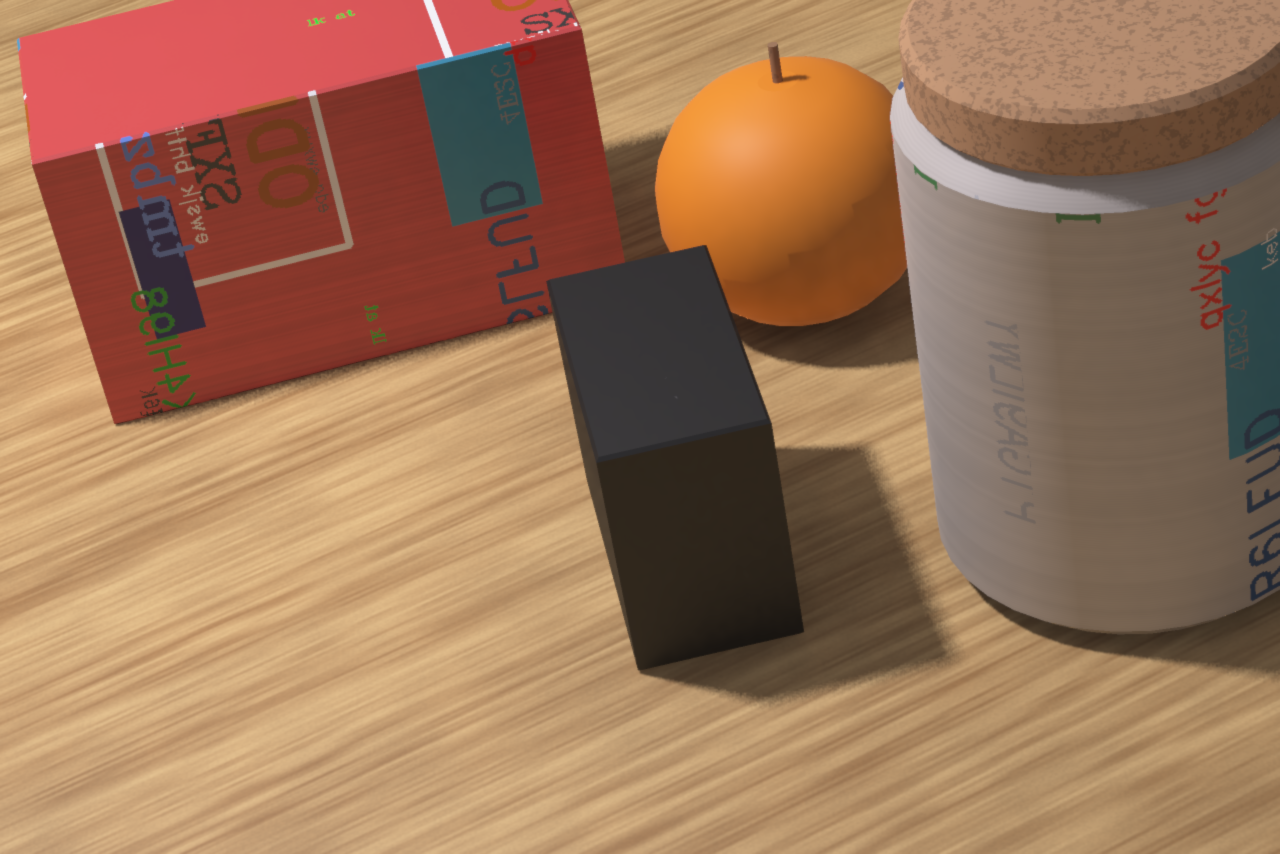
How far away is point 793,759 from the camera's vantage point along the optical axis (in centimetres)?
62.3

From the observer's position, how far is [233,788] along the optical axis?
25.28 inches

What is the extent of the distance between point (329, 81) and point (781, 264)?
11.9 centimetres

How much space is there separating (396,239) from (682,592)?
15.3 centimetres

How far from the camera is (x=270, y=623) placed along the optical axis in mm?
686

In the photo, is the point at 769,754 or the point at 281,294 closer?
the point at 769,754

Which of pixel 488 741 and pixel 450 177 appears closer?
pixel 488 741

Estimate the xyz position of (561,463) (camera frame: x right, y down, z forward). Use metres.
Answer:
(-0.019, 0.009, 0.719)

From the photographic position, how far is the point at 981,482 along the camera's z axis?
2.054ft

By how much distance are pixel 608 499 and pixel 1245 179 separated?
14.8cm

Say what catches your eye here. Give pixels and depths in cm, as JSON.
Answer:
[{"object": "box", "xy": [677, 457], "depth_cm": 62.1}]

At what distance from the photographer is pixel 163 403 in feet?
2.493

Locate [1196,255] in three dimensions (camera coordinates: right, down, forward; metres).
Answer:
(0.108, -0.033, 0.575)

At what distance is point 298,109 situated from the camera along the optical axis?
2.369 ft

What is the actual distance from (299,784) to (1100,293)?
20.2 cm

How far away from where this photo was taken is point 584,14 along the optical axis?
2.955 feet

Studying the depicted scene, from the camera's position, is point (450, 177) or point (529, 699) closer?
point (529, 699)

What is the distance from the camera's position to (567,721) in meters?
0.643
